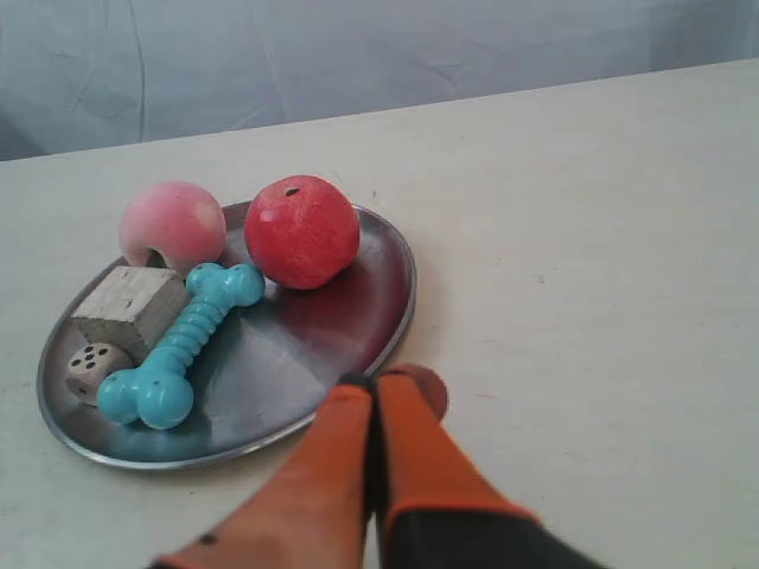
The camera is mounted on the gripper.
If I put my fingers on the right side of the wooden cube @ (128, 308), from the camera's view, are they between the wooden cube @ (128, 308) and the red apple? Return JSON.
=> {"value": "yes"}
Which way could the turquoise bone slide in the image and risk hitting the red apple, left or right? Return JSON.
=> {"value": "right"}
